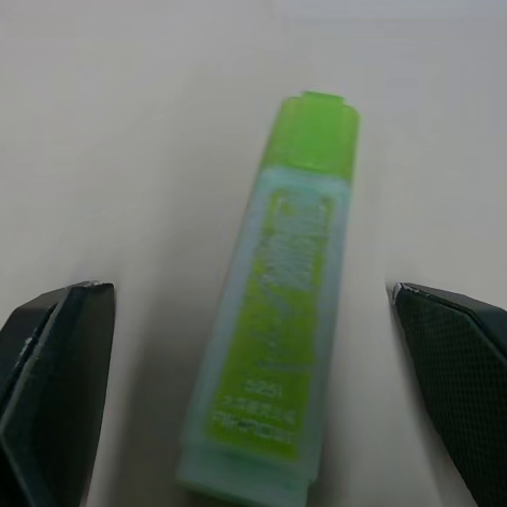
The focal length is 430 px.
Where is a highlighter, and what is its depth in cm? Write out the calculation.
Location: (283, 298)
Opposite edges: (223, 292), (336, 308)
Size in pixels = sqrt((336 - 223)**2 + (308 - 292)**2) = 114 px
Physical size ~ 2.4 cm
Distance = focal length * physical size / size in pixels = 430 * 2.4 / 114 = 9.1 cm
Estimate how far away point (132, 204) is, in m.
0.123
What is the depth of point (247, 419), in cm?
7.4
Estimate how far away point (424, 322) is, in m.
0.083
